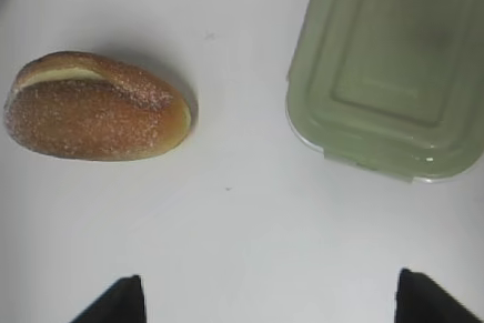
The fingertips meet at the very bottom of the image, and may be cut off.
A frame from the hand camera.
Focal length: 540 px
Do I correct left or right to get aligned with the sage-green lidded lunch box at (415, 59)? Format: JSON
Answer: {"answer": "right"}
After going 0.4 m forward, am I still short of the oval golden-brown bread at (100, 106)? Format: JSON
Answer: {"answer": false}
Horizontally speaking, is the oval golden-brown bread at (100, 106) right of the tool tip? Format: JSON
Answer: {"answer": false}
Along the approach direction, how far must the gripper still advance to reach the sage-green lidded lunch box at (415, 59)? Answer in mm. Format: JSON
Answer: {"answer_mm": 162}
